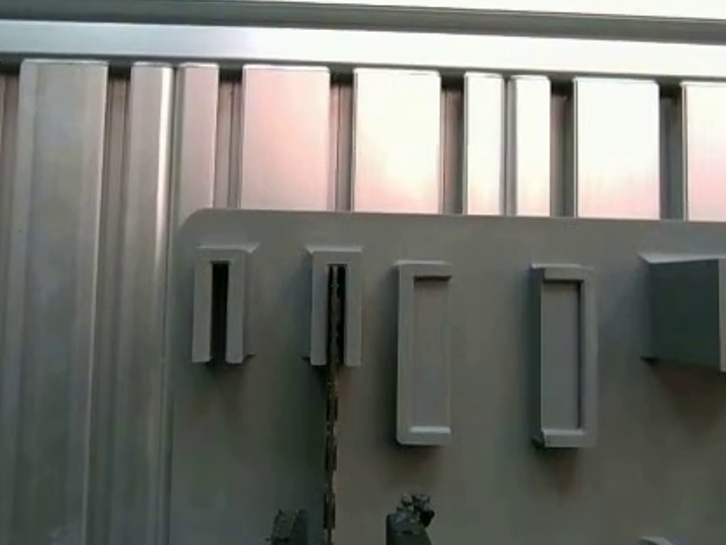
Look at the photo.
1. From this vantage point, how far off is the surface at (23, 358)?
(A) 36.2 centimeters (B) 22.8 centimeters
(B) 22.8 centimeters
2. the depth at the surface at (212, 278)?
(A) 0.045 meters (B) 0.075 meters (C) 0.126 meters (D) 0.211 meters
(D) 0.211 meters
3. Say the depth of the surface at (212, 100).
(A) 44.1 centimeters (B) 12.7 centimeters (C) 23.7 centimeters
(C) 23.7 centimeters
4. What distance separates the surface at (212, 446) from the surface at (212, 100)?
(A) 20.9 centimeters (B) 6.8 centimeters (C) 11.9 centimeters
(C) 11.9 centimeters
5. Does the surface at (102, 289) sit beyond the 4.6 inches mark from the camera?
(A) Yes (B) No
(A) Yes
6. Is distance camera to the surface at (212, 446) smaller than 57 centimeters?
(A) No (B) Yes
(B) Yes
